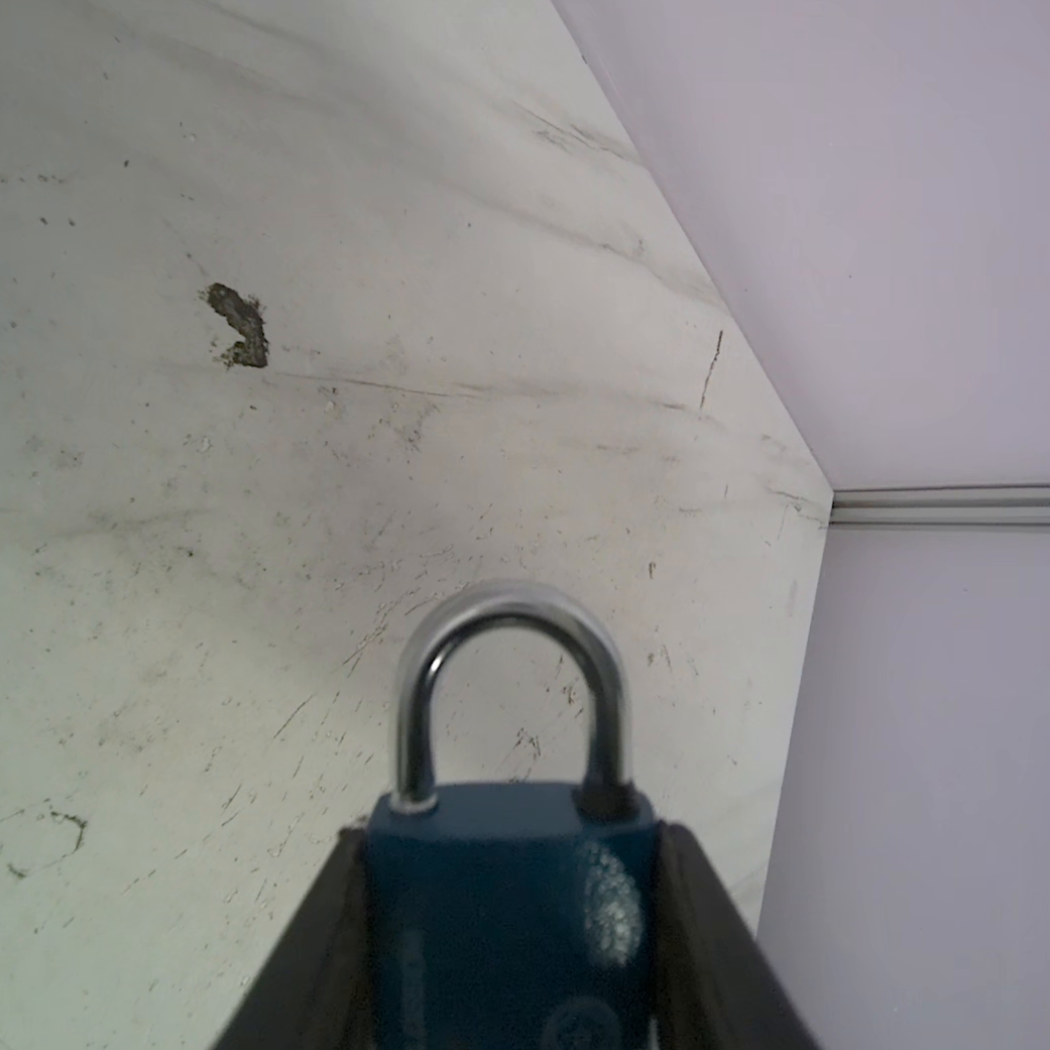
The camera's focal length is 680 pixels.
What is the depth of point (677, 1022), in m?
0.074
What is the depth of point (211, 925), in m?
0.244
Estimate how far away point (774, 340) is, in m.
0.599
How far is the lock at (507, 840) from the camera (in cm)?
8.4
